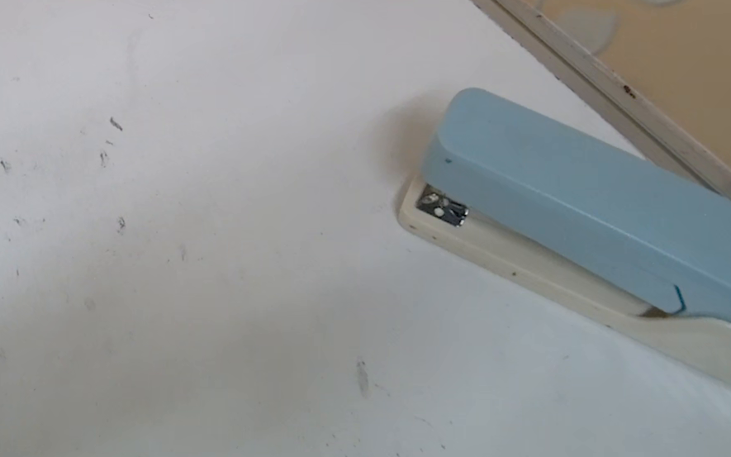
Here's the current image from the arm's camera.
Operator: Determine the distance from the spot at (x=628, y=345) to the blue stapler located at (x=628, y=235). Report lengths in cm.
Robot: 6.0 cm
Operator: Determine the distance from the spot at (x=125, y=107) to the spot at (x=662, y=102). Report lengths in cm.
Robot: 32.8 cm
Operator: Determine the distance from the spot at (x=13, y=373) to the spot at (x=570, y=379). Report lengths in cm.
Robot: 24.8 cm
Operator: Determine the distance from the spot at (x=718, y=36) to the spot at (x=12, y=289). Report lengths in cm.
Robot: 39.4 cm
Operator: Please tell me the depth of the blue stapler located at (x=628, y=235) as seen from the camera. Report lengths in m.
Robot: 0.229 m
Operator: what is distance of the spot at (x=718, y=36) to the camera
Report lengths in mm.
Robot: 350 mm
